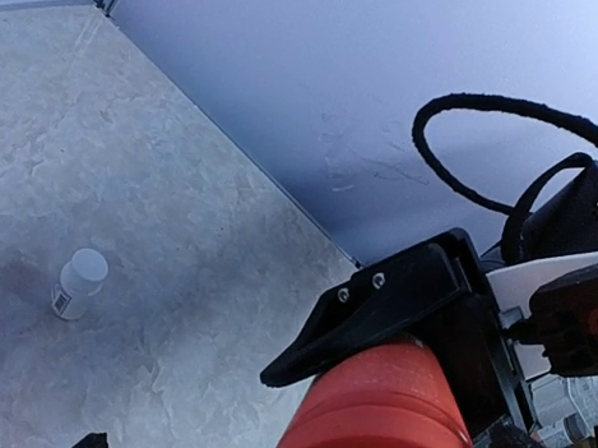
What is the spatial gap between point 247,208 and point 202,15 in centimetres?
35.4

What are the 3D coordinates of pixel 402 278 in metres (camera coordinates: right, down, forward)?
(0.037, 0.020, 0.160)

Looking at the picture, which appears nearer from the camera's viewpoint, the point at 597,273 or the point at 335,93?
the point at 597,273

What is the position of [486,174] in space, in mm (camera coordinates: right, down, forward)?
(283, -76, 640)

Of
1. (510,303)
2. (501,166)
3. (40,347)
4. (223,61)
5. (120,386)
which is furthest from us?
(223,61)

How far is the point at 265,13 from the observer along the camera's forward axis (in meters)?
0.652

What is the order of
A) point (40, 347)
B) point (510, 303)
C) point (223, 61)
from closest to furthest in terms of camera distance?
point (510, 303), point (40, 347), point (223, 61)

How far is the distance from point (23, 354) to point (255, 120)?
21.22 inches

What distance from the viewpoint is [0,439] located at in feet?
0.749

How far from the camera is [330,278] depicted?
614 mm

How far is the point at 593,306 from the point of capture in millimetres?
118

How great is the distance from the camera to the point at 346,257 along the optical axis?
72.2 cm

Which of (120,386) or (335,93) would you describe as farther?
(335,93)

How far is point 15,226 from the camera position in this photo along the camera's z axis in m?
0.335

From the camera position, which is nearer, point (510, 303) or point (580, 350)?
point (580, 350)

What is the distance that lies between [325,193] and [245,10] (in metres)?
0.325

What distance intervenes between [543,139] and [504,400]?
21.60 inches

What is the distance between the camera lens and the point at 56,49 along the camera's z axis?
1.676 feet

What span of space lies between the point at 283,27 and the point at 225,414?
550 millimetres

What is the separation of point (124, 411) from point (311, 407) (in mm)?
265

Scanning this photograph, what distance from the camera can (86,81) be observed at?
1.689 ft

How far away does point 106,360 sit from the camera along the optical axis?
325 millimetres

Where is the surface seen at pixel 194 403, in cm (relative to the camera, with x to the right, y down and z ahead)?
(-8.9, 15.2, 35.5)
